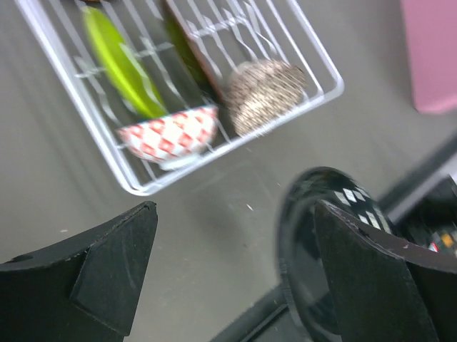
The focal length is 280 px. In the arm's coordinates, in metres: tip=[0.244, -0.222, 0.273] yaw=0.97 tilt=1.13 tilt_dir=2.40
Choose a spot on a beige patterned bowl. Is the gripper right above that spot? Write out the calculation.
Beige patterned bowl: pixel (265, 88)
Spot straight below the gripper: (181, 227)
Error right in the picture ≈ 0.083 m
Error up in the picture ≈ 0.164 m
Picture right, in the arm's axes = (cos(yaw), sin(yaw)) = (cos(0.97), sin(0.97)) = (0.565, 0.825)
Picture up, in the arm's axes = (-sin(yaw), cos(yaw)) = (-0.825, 0.565)
Move = error right × picture right + error up × picture up = 0.083 × (0.565, 0.825) + 0.164 × (-0.825, 0.565) = (-0.088, 0.161) m
Target = tip + move = (0.244, -0.222) + (-0.088, 0.161) = (0.156, -0.061) m
Length of the move = √((-0.088)² + 0.161²) = 0.183 m
Lined up (within 0.02 m)? 0.183 ≥ 0.02, so no
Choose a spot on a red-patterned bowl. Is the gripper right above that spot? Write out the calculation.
Red-patterned bowl: pixel (172, 142)
Spot straight below the gripper: (181, 227)
Error right in the picture ≈ -0.026 m
Error up in the picture ≈ 0.082 m
Picture right, in the arm's axes = (cos(yaw), sin(yaw)) = (cos(0.97), sin(0.97)) = (0.565, 0.825)
Picture up, in the arm's axes = (-sin(yaw), cos(yaw)) = (-0.825, 0.565)
Move = error right × picture right + error up × picture up = -0.026 × (0.565, 0.825) + 0.082 × (-0.825, 0.565) = (-0.082, 0.025) m
Target = tip + move = (0.244, -0.222) + (-0.082, 0.025) = (0.162, -0.197) m
Length of the move = √((-0.082)² + 0.025²) = 0.086 m
Lined up (within 0.02 m)? 0.086 ≥ 0.02, so no
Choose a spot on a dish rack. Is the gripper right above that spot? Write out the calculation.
Dish rack: pixel (233, 32)
Spot straight below the gripper: (181, 227)
Error right in the picture ≈ 0.070 m
Error up in the picture ≈ 0.319 m
Picture right, in the arm's axes = (cos(yaw), sin(yaw)) = (cos(0.97), sin(0.97)) = (0.565, 0.825)
Picture up, in the arm's axes = (-sin(yaw), cos(yaw)) = (-0.825, 0.565)
Move = error right × picture right + error up × picture up = 0.070 × (0.565, 0.825) + 0.319 × (-0.825, 0.565) = (-0.224, 0.238) m
Target = tip + move = (0.244, -0.222) + (-0.224, 0.238) = (0.020, 0.016) m
Length of the move = √((-0.224)² + 0.238²) = 0.327 m
Lined up (within 0.02 m)? 0.327 ≥ 0.02, so no
